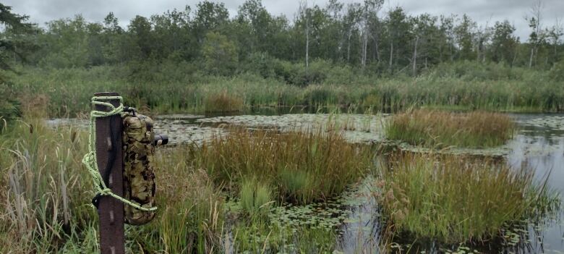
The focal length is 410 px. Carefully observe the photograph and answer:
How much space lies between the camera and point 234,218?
3832mm

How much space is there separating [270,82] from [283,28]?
22678 mm

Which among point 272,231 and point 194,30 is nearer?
point 272,231

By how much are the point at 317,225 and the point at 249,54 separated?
33288 millimetres

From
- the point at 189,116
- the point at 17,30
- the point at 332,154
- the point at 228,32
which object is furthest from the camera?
the point at 228,32

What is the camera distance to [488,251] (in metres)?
3.50

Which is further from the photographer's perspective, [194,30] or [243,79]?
[194,30]

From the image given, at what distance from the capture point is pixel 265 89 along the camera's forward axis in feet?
61.8

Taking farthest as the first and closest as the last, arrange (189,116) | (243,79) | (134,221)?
(243,79) > (189,116) > (134,221)

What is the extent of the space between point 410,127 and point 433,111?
99cm

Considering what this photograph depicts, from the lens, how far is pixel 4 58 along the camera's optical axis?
21.4ft

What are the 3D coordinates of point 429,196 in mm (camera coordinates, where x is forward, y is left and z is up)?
(3945, -1436, -674)

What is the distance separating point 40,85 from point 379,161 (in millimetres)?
15336

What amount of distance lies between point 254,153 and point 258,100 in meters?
13.0

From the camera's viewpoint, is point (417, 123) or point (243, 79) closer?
point (417, 123)

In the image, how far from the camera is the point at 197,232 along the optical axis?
10.8ft

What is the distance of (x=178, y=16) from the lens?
4009 centimetres

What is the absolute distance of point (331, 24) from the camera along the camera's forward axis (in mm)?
44750

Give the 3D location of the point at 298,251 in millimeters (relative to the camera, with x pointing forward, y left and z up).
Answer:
(3295, -132, -1009)

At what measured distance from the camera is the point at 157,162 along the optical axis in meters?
4.44

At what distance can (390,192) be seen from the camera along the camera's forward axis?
3562 mm

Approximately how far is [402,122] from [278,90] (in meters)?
10.9

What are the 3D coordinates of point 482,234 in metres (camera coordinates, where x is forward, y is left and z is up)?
(3.72, -1.84, -0.99)
